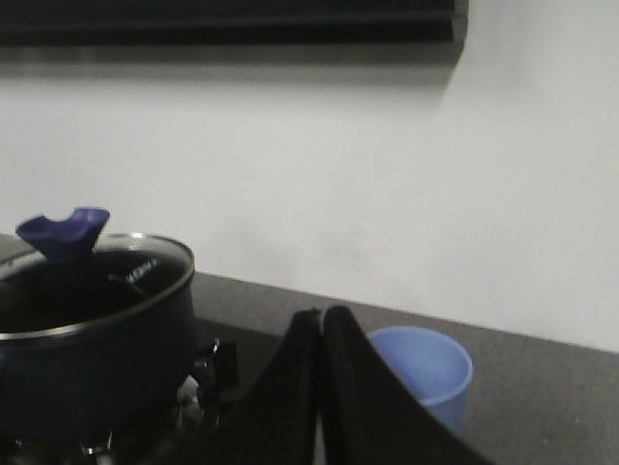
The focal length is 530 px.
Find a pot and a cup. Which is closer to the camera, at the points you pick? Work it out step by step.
Pot: at (86, 328), depth: about 32.7 cm
Cup: at (429, 362), depth: about 38.0 cm
Comparison: 32.7 < 38.0
Answer: pot
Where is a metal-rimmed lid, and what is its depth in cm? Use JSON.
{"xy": [28, 296], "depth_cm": 36.4}
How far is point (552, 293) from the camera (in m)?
0.548
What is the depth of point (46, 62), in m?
0.722
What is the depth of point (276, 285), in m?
0.688
